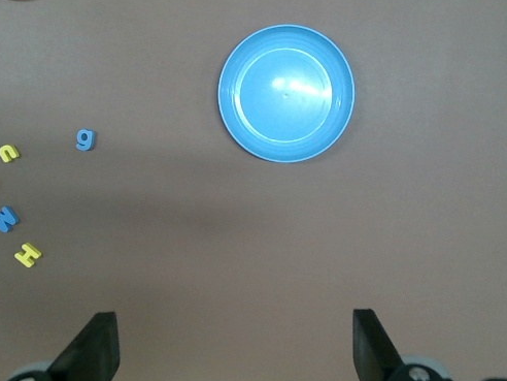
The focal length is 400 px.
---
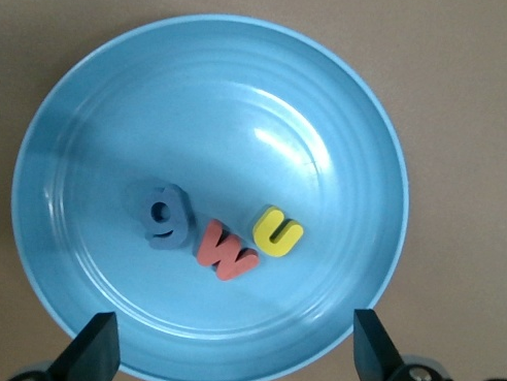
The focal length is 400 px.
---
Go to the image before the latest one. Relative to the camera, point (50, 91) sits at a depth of 611mm.
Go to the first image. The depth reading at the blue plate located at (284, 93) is 587mm.
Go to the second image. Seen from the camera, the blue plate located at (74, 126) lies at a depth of 194mm.
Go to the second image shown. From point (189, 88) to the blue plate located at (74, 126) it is 58mm.
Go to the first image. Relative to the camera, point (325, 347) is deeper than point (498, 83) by 90mm.
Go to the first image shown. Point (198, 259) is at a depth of 647mm.
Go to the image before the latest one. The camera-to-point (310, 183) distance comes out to 615mm.
